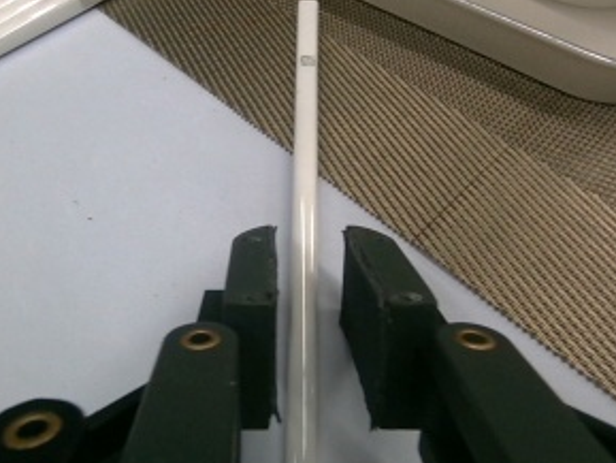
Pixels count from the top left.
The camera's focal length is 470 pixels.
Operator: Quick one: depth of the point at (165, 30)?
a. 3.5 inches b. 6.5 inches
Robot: b.
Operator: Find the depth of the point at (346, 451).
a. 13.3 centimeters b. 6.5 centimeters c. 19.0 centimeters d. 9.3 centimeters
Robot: d.
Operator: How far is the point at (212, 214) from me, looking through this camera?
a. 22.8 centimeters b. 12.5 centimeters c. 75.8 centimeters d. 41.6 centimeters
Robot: b.
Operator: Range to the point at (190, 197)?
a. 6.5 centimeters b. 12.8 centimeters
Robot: b.
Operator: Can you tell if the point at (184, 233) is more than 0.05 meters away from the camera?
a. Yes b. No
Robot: a.
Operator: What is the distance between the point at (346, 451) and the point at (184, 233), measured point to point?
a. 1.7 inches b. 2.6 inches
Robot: b.
